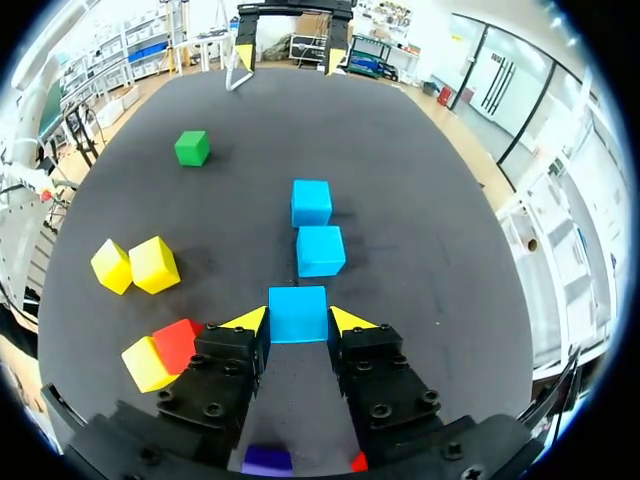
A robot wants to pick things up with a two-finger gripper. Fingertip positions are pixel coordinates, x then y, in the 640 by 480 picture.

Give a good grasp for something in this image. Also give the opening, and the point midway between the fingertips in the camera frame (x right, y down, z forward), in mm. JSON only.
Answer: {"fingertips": [[284, 255], [350, 255]], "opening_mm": 52, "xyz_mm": [9, 17, 162]}

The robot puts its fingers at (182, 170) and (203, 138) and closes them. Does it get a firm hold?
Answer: Yes

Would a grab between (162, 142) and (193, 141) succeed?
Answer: No

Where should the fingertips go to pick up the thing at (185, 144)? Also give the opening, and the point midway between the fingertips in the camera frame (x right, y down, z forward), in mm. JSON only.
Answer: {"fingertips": [[172, 149], [221, 155]], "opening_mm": 76, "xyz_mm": [-132, -96, 211]}

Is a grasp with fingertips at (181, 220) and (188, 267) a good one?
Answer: No

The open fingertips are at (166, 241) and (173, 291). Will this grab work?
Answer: Yes

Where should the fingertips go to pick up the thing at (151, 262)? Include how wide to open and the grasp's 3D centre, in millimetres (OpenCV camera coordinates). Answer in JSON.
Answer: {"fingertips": [[138, 297], [178, 242]], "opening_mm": 59, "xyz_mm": [-119, 30, 136]}

